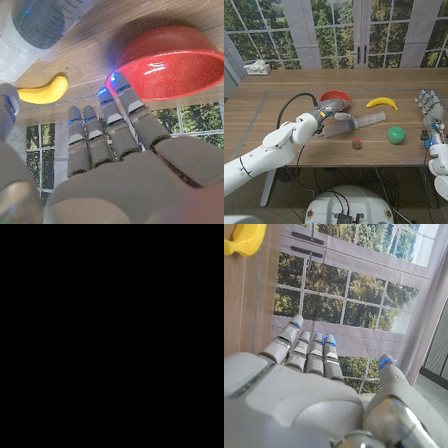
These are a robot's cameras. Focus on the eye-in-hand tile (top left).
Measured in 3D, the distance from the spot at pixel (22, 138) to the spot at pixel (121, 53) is 35.2 in.
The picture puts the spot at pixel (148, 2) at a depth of 7.4 in.
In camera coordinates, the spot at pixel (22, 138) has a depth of 36.3 in.
